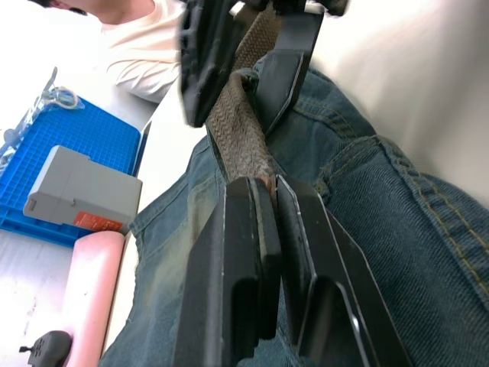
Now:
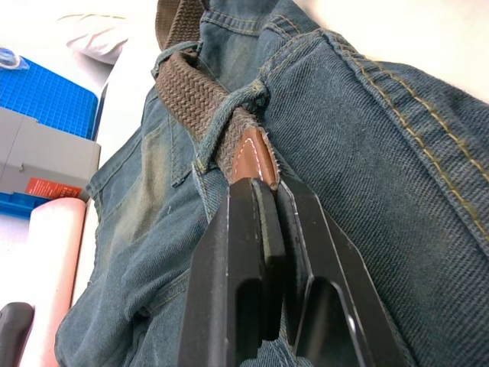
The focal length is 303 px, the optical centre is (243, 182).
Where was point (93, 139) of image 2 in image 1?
[134, 174]
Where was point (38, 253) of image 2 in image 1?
[79, 283]
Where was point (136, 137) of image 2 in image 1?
[180, 183]
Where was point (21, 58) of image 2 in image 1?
[79, 99]
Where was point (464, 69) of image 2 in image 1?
out of view
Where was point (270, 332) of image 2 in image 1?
on the gripper
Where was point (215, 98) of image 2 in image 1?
hidden
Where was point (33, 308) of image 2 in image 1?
[71, 338]
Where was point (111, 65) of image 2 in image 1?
[155, 103]
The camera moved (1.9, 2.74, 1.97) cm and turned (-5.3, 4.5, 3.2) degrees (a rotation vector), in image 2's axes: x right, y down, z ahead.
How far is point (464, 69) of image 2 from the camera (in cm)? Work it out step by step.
Same point in image 1: out of view, so can't triangulate
Depth by eye ~ 9.2 cm
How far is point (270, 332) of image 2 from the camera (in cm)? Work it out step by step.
Same point in image 1: it moves with the camera, so can't triangulate
Depth by eye ~ 6.5 cm
